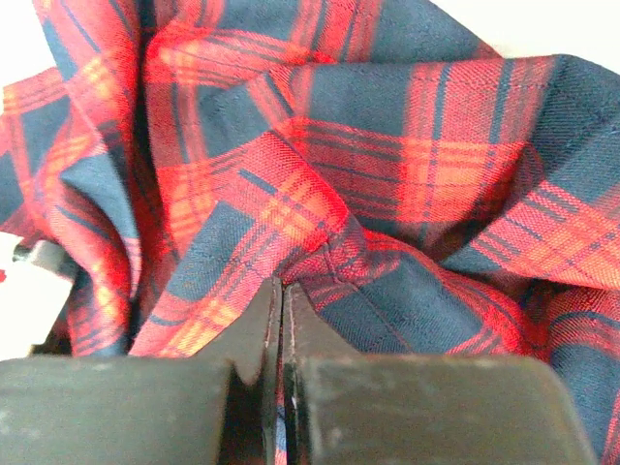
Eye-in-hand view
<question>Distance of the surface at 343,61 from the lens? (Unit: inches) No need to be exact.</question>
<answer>around 8 inches</answer>
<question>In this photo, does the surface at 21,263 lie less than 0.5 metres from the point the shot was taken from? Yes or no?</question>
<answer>yes</answer>
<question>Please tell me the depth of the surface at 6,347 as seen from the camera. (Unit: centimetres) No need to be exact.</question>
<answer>around 20 centimetres</answer>
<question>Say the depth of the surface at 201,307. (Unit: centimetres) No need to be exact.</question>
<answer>around 15 centimetres</answer>
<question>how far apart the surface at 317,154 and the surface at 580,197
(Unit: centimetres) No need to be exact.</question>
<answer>around 11 centimetres</answer>
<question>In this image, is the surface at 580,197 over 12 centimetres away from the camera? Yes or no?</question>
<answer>yes</answer>
